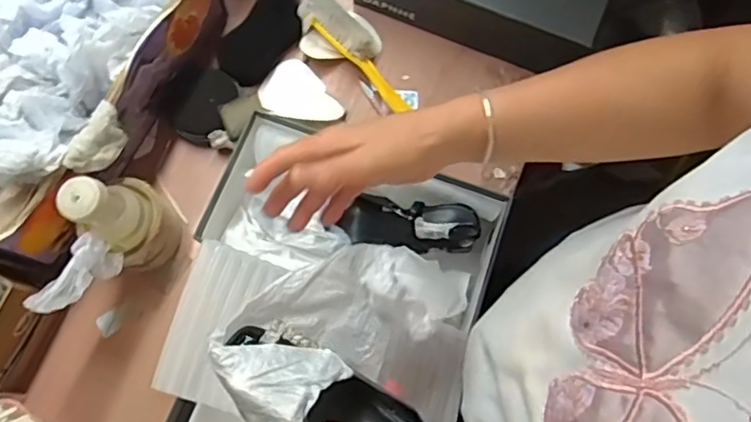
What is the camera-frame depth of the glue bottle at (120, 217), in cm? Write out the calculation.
Edges: (70, 178), (171, 261)
True size parallel to the image plane: about 13.6 cm
Size in pixels = sqrt((171 - 70)^2 + (261 - 178)^2) = 131 px
Focal length: about 590 px
Distance = focal length * true size / size in pixels = 590 * 13.6 / 131 = 61.3 cm
